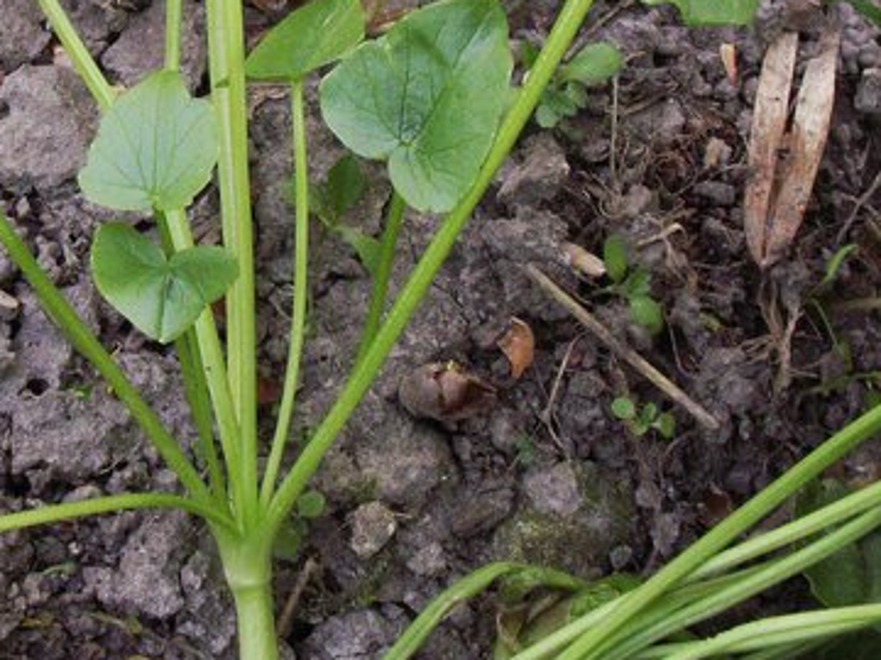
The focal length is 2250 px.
Q1. Tell me the distance from the camera to the clod of dirt located at <571, 521>. (in millimeters) No need to be exact. Spell it out.
A1. Two hundred eighty-six millimetres

Q2. The clod of dirt located at <571, 521> to the wood chip located at <786, 145>, how far (millimeters)? No need to be exact. Spell it out.
A2. Sixty-two millimetres

Q3. What's the camera depth reading for the wood chip located at <786, 145> (millimeters)? No need to be exact. Spell it out.
A3. Three hundred six millimetres

Q4. Would you say the green stem located at <226, 67> sits under 370 millimetres away from the camera? Yes or no?
A4. Yes

